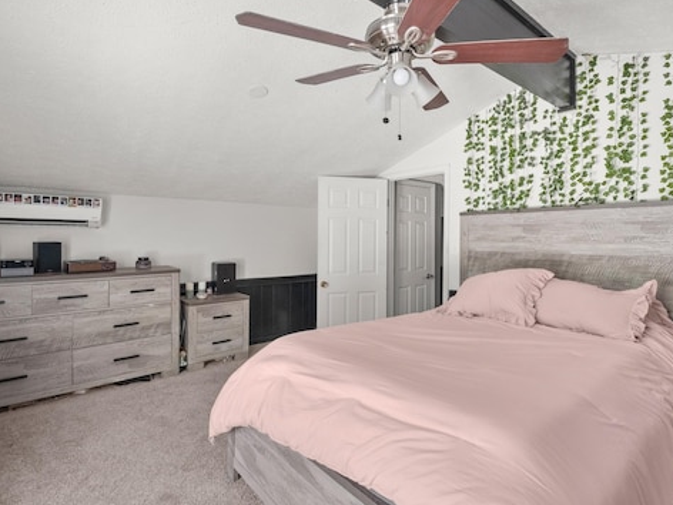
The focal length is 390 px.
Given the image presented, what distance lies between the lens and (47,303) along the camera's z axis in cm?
305

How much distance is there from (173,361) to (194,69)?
99.1 inches

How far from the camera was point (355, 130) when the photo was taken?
3.28m

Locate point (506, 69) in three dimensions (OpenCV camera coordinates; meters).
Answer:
(1.01, -1.09, 2.22)

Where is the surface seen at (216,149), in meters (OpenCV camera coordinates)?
(-0.97, -0.84, 3.17)

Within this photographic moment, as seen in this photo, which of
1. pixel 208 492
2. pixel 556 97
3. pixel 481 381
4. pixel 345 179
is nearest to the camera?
pixel 481 381

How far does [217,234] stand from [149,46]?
241 cm

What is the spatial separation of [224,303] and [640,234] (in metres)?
3.45

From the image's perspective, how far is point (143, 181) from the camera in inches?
139

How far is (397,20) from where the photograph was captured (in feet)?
4.23

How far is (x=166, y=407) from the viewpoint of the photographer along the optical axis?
2987 millimetres

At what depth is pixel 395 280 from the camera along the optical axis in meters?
4.36

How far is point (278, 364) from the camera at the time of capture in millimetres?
1834

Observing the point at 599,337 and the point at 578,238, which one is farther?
the point at 578,238

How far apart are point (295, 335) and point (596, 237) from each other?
2.24 meters

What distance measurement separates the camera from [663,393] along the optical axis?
64.7 inches

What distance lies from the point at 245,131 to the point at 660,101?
2.91 meters

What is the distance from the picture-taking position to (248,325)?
164 inches

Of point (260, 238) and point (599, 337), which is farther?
point (260, 238)

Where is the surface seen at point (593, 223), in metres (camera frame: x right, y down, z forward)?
(1.87, -0.21, 2.74)

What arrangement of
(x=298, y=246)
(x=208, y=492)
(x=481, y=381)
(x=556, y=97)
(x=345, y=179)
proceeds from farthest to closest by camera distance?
(x=298, y=246) > (x=345, y=179) > (x=556, y=97) > (x=208, y=492) > (x=481, y=381)

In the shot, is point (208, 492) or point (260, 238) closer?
point (208, 492)

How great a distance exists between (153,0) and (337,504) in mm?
2232
